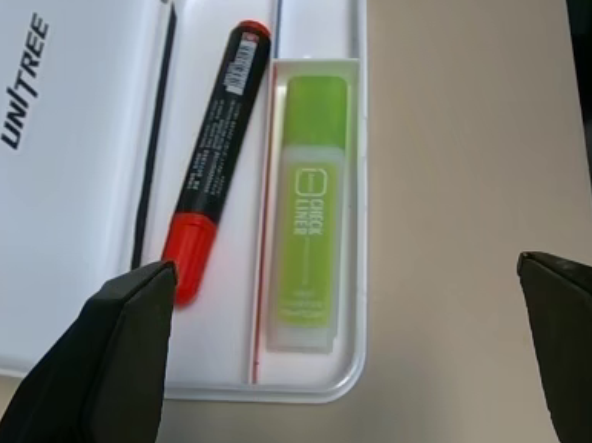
[request] In this picture, how far from the camera is the marker at (x=195, y=223)?
[reply] approximately 0.221 meters
[request] Hey, how wide's the marker at (x=195, y=223)?
[reply] approximately 0.017 meters
